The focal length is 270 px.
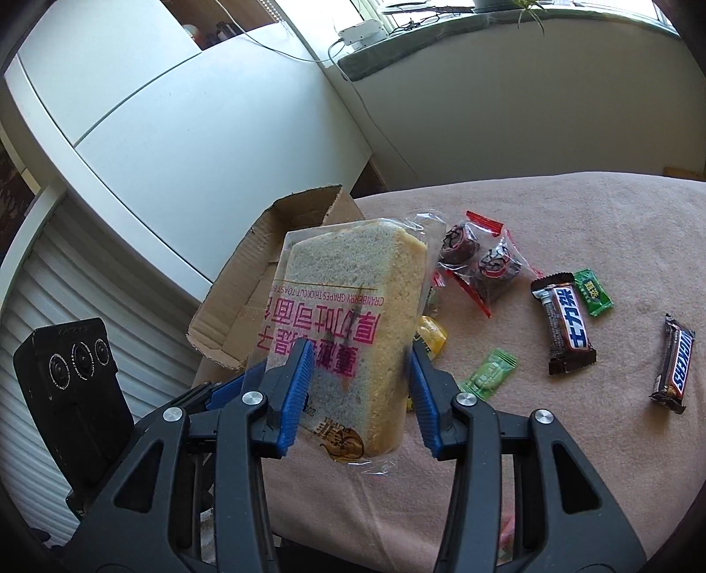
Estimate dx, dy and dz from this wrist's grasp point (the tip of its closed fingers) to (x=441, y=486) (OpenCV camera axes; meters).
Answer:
(0.062, 0.114, 0.016)

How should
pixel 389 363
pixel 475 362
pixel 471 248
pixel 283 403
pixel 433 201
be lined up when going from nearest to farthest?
pixel 283 403
pixel 389 363
pixel 475 362
pixel 471 248
pixel 433 201

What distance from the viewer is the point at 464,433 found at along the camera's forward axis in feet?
0.212

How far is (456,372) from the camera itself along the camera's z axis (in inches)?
7.79

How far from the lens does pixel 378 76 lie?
1.879 feet

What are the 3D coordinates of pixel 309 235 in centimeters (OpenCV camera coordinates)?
(-2.5, -2.3, 14.7)

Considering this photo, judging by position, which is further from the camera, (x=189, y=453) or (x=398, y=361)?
(x=398, y=361)

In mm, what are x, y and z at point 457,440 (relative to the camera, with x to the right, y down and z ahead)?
(29, 46, 63)

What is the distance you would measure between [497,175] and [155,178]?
2.671 ft

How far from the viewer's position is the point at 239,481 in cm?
4.4

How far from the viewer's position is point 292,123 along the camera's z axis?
21.37 inches

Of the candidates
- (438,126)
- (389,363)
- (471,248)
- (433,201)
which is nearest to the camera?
(389,363)

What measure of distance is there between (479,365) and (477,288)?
0.065m

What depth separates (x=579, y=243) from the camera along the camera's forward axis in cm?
19.3

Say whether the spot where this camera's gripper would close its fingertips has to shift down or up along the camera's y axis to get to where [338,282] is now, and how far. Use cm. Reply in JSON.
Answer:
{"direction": "up", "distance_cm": 3.4}

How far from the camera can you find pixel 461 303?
0.234 meters

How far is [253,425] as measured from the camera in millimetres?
68

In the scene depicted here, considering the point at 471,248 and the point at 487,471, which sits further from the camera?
the point at 471,248

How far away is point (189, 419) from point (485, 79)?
75.2 centimetres

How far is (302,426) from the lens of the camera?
108mm

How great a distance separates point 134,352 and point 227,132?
46.0 centimetres

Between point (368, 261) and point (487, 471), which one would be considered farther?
point (368, 261)

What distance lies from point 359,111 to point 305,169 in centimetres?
28.9

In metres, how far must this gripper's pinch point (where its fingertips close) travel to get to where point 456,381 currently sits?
0.112

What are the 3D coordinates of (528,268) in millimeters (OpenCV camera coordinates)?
(161, -9, 214)

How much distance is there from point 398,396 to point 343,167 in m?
0.692

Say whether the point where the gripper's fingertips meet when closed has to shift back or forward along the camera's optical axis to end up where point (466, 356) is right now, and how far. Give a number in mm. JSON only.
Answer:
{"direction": "forward", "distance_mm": 73}
